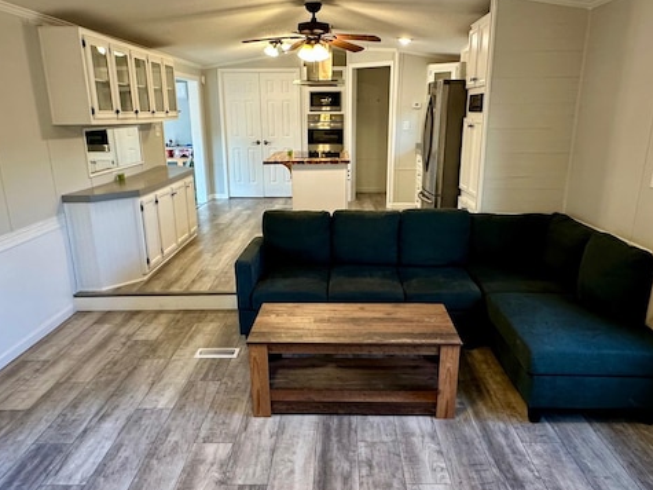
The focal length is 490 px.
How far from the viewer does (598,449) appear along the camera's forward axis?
93.1 inches

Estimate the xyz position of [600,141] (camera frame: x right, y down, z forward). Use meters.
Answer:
(1.94, -0.73, 3.49)

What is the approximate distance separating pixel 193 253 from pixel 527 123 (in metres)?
3.58

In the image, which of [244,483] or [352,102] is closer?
[244,483]

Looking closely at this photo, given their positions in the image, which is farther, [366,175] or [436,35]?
[366,175]

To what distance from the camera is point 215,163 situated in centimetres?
886

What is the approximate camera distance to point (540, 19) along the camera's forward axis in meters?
3.72

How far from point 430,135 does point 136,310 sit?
3.48 metres

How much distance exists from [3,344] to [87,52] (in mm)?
2249

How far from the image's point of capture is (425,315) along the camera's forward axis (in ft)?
9.35

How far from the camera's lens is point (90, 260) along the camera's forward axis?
13.9ft

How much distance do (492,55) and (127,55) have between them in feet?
10.4

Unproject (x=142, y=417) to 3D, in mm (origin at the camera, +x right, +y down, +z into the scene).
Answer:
(-1010, 948, 2682)

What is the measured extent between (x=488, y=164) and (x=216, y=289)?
2.51 m

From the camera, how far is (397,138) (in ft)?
24.8

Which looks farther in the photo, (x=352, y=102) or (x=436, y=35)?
(x=352, y=102)

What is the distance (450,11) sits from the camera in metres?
4.49

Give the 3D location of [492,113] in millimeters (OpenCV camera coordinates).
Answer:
(1297, -1019, 3867)

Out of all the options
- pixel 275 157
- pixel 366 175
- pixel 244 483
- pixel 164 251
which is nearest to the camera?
pixel 244 483

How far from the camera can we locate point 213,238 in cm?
612

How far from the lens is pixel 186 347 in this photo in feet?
11.6

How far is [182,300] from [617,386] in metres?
3.25

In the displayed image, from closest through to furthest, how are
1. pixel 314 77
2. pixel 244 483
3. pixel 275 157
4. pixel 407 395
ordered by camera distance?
pixel 244 483 → pixel 407 395 → pixel 275 157 → pixel 314 77
